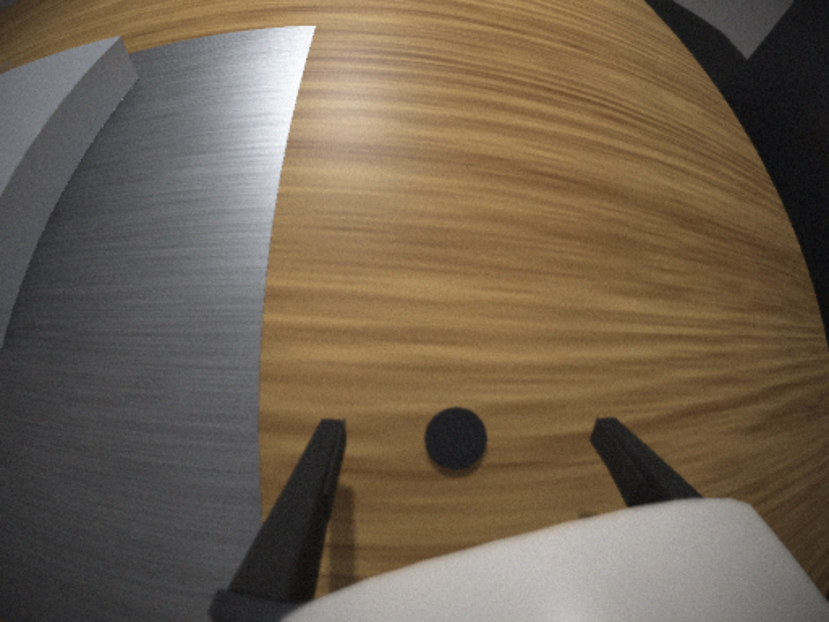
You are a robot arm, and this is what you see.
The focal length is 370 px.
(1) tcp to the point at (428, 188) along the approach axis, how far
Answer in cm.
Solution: The fingertips would draw level with the point at (428, 188) after a forward move of 7.1 cm.
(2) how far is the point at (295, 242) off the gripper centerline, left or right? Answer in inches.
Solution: The left-right offset of the point at (295, 242) with respect to the end effector is 2.4 in to the left.
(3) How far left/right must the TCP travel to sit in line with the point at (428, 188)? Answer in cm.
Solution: The off-center distance of the point at (428, 188) from the gripper centerline is 1.1 cm to the left.
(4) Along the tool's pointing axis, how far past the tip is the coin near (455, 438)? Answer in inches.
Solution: For the fingertips to be even with the coin near (455, 438), the arm must advance 0.4 in.
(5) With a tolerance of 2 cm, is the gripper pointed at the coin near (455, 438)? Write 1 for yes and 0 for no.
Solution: 1
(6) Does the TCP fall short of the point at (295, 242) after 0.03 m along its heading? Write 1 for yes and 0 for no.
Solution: 1
